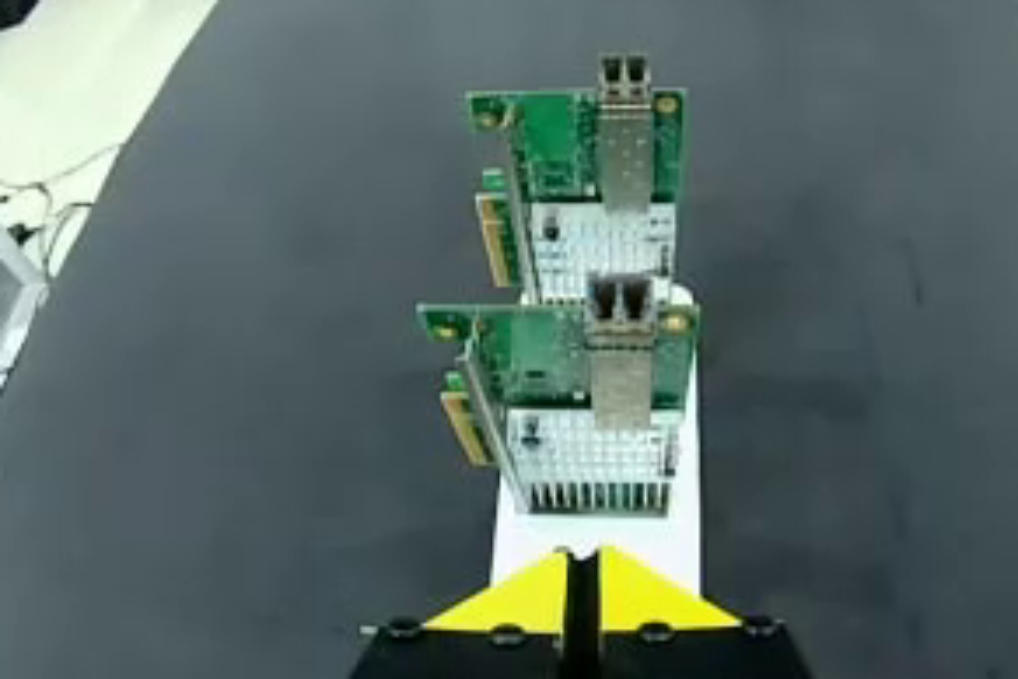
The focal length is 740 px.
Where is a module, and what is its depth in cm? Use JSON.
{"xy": [585, 194], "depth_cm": 24.0}
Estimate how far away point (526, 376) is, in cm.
18.9
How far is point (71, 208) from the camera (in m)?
1.53
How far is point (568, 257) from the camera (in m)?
0.27
